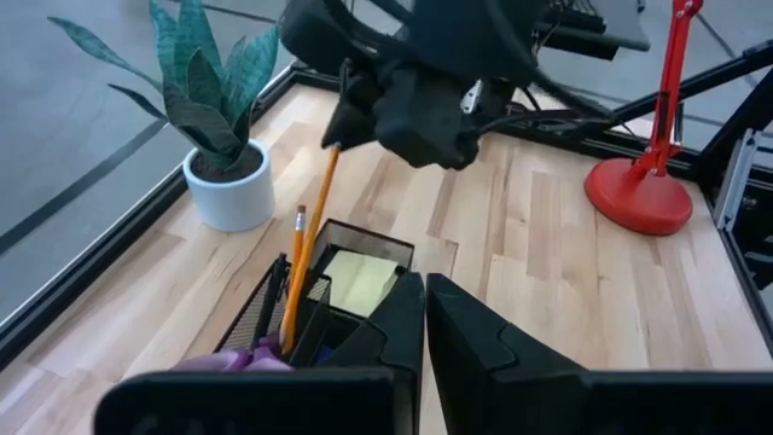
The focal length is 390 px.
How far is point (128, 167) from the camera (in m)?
1.893
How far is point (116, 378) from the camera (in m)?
0.343
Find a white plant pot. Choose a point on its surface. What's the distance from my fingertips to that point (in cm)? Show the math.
Where the fingertips would meet: pixel (426, 290), depth ≈ 11.0 cm
White plant pot: pixel (234, 204), depth ≈ 44.3 cm
Forward = object depth - fingertip depth = 44.3 - 11.0 = 33.3 cm
Right of the fingertips ≈ -18.6 cm
Down from the fingertips ≈ -3.9 cm
Straight-line distance = √(forward² + right² + down²) = √(33.3² + (-18.6)² + (-3.9)²) = 38.3 cm
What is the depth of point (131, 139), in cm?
203.4
